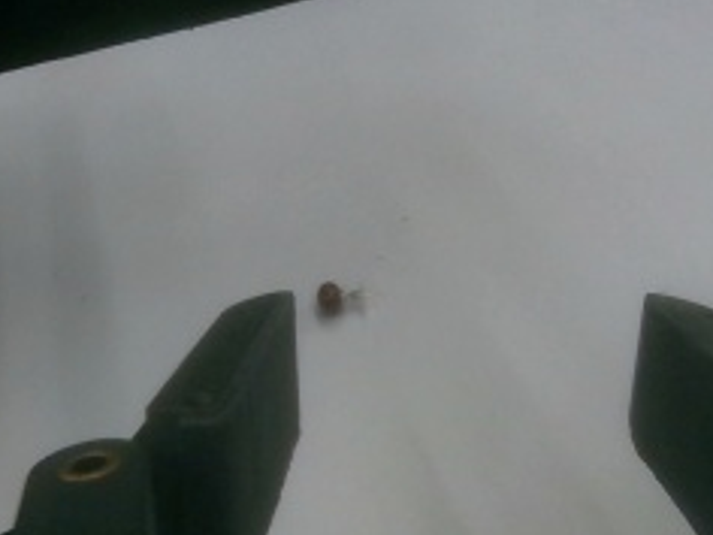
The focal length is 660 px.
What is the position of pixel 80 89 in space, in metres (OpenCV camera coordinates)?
(-0.138, -0.089, 0.344)

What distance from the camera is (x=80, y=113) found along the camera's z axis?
330mm

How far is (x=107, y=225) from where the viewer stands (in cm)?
27.5

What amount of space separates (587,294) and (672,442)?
140 millimetres

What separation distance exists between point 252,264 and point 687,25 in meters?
0.246

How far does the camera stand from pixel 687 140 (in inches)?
10.37

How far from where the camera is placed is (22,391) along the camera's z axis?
0.226 metres

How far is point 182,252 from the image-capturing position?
0.259 metres

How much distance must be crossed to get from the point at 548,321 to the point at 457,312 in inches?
1.19

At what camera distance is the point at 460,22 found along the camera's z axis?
34.5 centimetres

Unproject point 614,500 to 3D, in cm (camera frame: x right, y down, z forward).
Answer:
(7.1, 6.4, 17.2)

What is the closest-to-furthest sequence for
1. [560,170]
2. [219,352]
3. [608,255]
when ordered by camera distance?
[219,352] < [608,255] < [560,170]

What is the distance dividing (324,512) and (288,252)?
0.337ft

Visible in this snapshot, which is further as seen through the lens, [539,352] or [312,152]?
[312,152]

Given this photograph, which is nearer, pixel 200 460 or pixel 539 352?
pixel 200 460

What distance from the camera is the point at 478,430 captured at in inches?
7.54

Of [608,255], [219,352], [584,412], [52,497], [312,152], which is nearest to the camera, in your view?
[52,497]

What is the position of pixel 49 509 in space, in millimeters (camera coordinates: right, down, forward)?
(-28, 22, 62)

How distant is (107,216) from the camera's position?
10.94 inches

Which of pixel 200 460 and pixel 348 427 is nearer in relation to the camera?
pixel 200 460

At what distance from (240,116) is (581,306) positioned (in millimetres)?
182

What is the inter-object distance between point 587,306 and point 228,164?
163 mm

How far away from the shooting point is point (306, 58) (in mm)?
339
